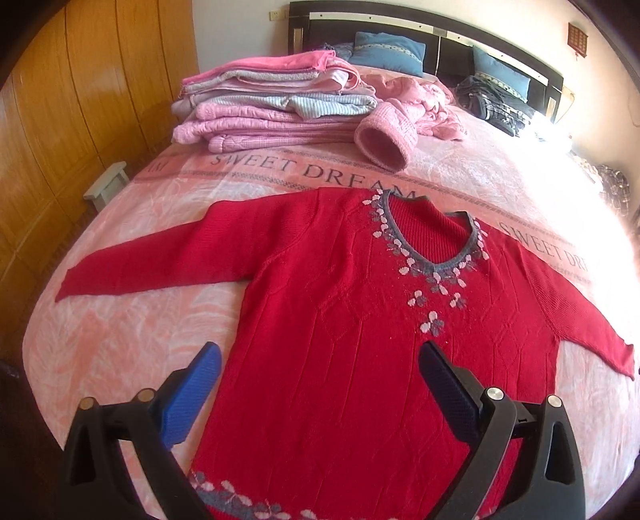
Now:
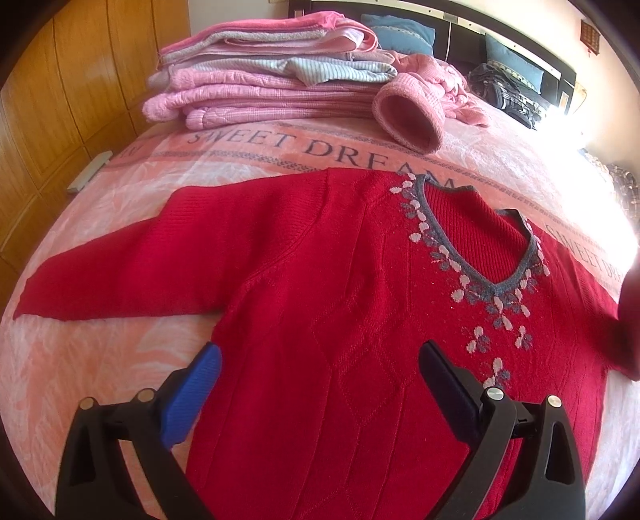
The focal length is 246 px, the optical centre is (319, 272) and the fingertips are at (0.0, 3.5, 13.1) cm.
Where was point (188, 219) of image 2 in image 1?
[223, 223]
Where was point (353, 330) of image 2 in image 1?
[331, 288]
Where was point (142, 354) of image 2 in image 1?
[195, 308]
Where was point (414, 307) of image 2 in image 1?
[371, 276]
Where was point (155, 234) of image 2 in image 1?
[200, 233]
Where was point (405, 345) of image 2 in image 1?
[364, 297]
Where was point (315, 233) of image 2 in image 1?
[310, 231]
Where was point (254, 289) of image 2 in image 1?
[271, 265]
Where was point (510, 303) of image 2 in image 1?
[448, 277]
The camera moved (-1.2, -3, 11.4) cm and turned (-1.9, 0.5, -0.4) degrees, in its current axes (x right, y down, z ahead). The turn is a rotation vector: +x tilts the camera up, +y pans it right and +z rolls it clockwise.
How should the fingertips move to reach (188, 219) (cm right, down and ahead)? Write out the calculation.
Same point in image 1: (223, 223)
Lens distortion: too large to triangulate
Estimated depth ≈ 20.4 cm
Right of the camera ≈ -12.3 cm
Down from the camera ≈ -5.0 cm
From the fingertips = (right, down, depth) − fingertips = (-12.3, -5.0, 20.4) − (0.0, 3.5, 13.1) = (-12.3, -8.5, 7.3) cm
Is that point where the fingertips would close? no
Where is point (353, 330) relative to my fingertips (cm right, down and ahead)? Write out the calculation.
Same point in image 1: (331, 288)
Lens distortion: small
Without the rotation = (331, 288) rotated by (1.9, -0.5, 0.4) degrees = (329, 280)
Disparity in y = 280 − 330 = -50 px
Pixels from centre = 280 − 272 = 8 px
Depth = (focal length × move down − pixels from centre × move ahead) ÷ disparity = (246 × (-3) − 8 × 11.4) ÷ (-50) = (-738 − 91.2) ÷ (-50) = -829.2 ÷ (-50) = 16.6 cm
Right of the camera = (x − centre x) × depth ÷ focal length = (353 − 319) × 16.6 ÷ 246 = 2.3 cm
Down from the camera = (y − centre y) × depth ÷ focal length = (330 − 272) × 16.6 ÷ 246 = 3.9 cm
From the fingertips = (right, down, depth) − fingertips = (2.3, 3.9, 16.6) − (0.0, 3.5, 13.1) = (2.3, 0.4, 3.5) cm
Is that point where the fingertips would close? no
